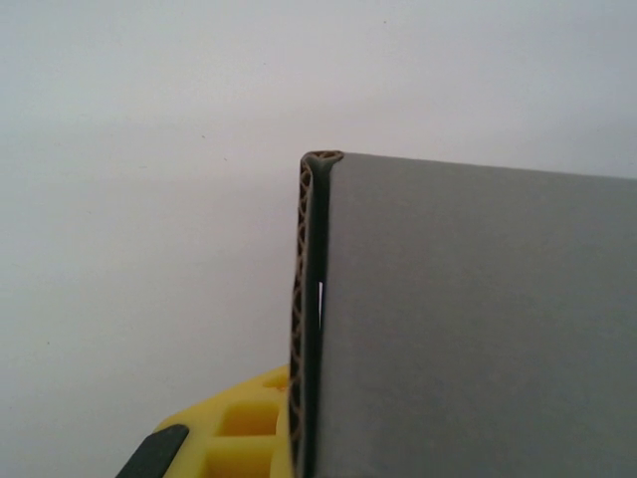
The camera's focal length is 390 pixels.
Input: At what distance from the camera does the spot at [540, 18] appear? (in centimetres)
Output: 36.1 centimetres
Input: What depth would a depth sensor at the camera report for the spot at [293, 118]? (in centimetres)
Output: 27.2 centimetres
Input: distance camera the spot at [557, 151]
(in centimetres)
Output: 27.8 centimetres
